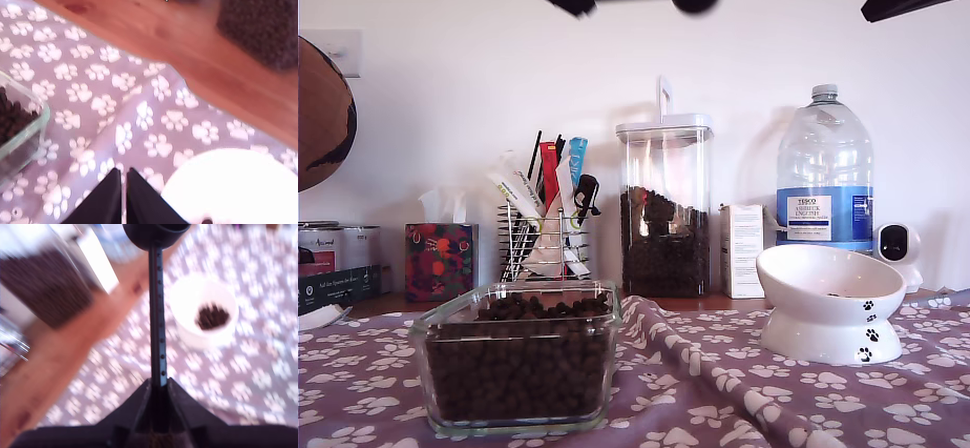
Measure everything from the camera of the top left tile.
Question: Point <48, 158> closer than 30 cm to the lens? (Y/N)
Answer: N

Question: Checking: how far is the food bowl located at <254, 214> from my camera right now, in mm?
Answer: 362 mm

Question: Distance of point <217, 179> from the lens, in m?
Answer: 0.360 m

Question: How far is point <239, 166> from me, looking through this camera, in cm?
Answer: 35.6 cm

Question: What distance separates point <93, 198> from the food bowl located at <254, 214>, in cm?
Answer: 28.4 cm

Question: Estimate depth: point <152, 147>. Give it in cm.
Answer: 46.4 cm

